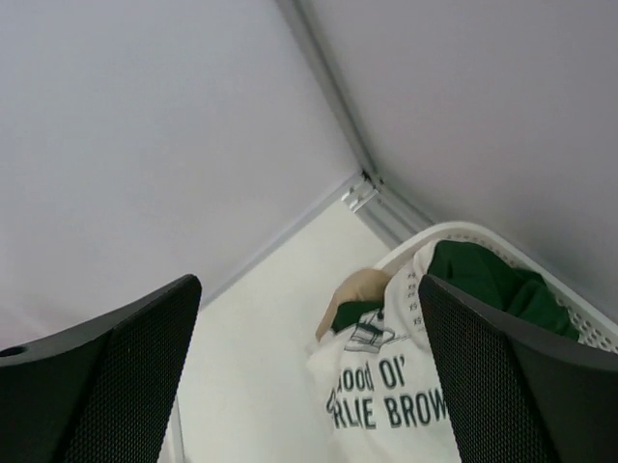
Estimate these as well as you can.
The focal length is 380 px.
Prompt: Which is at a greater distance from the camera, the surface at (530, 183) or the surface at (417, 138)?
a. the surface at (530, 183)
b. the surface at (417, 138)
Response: b.

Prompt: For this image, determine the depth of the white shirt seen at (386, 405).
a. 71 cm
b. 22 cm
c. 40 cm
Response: c.

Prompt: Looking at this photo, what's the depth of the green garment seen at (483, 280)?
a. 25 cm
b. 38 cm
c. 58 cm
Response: b.

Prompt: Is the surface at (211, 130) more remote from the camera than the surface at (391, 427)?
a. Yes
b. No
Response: a.

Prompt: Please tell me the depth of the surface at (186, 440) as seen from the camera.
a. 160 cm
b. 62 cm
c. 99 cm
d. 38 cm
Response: b.

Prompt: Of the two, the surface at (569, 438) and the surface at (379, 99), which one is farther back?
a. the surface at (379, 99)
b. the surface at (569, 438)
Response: a.

